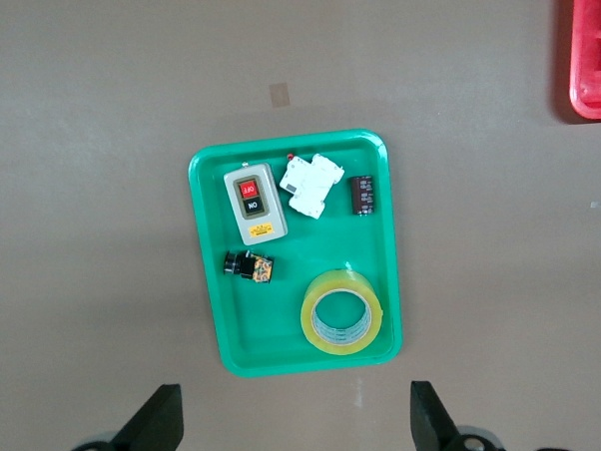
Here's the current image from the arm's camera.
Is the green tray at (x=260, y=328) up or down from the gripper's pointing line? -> down
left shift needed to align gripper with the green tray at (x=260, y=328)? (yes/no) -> Yes.
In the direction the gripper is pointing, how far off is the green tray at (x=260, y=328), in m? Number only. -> 0.407
